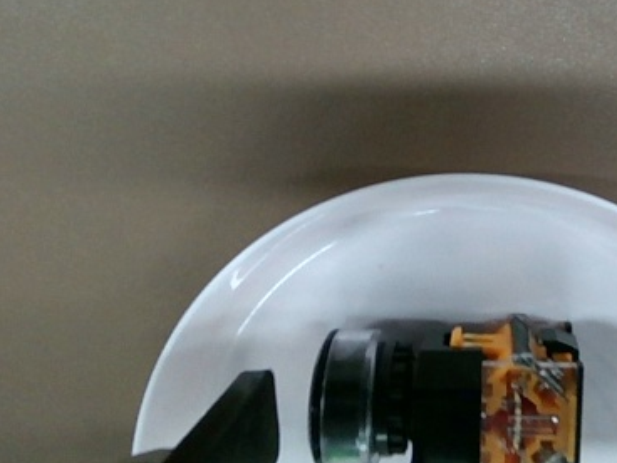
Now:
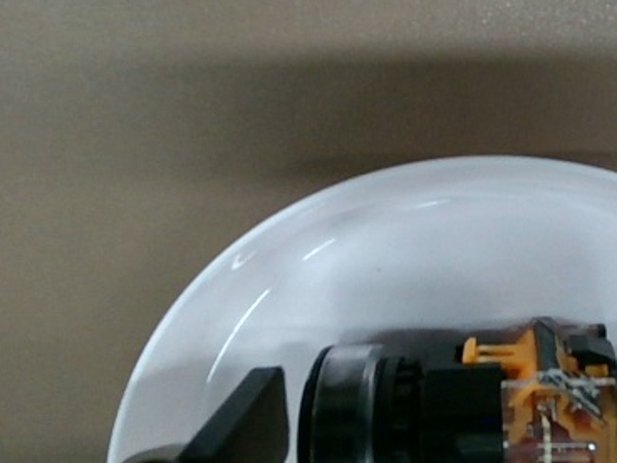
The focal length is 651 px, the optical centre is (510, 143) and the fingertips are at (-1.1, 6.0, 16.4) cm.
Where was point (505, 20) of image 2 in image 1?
[500, 61]
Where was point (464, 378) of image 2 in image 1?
[451, 358]
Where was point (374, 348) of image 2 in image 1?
[374, 332]
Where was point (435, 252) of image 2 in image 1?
[429, 253]
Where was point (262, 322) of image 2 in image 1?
[276, 309]
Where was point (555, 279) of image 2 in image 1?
[531, 280]
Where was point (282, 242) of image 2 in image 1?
[297, 240]
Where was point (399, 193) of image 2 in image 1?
[401, 202]
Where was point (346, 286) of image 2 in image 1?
[351, 279]
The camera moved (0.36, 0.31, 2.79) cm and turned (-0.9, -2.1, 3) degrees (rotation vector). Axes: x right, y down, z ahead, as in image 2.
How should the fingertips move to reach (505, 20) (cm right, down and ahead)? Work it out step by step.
In image 1: (500, 61)
Lens distortion: small
Without the rotation = (500, 61) rotated by (0.9, 2.1, -3) degrees = (519, 51)
Shift in y = 51 - 20 = 31 px
Pixels from centre = 51 - 143 = -92 px
Depth = (focal length * move down - pixels from centre * move ahead) / shift = (651 * 0.31 - (-92) * 2.79) / 31 = (201.81 - (-256.68)) / 31 = 458.49 / 31 = 14.8 cm
Right of the camera = (x - centre x) * depth / focal length = (505 - 510) * 14.8 / 651 = -0.1 cm
Down from the camera = (y - centre y) * depth / focal length = (20 - 143) * 14.8 / 651 = -2.8 cm
Offset = (right, down, depth) - fingertips = (-0.1, -2.8, 14.8) - (-1.1, 6.0, 16.4) = (1.0, -8.8, -1.6) cm
Between the fingers? no
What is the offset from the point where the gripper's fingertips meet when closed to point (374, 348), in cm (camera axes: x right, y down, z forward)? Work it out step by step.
In image 1: (374, 332)
Lens distortion: small
Without the rotation = (374, 332) rotated by (0.9, 2.1, -3) degrees = (409, 326)
Shift in x = 409 - 374 = 35 px
Pixels from centre = 409 - 510 = -101 px
Depth = (focal length * move right - pixels from centre * move ahead) / shift = (651 * 0.36 - (-101) * 2.79) / 35 = (234.36 - (-281.79)) / 35 = 516.15 / 35 = 14.7 cm
Right of the camera = (x - centre x) * depth / focal length = (374 - 510) * 14.7 / 651 = -3.1 cm
Down from the camera = (y - centre y) * depth / focal length = (348 - 143) * 14.7 / 651 = 4.6 cm
Offset = (right, down, depth) - fingertips = (-3.1, 4.6, 14.7) - (-1.1, 6.0, 16.4) = (-2.0, -1.4, -1.7) cm
Between the fingers? maybe
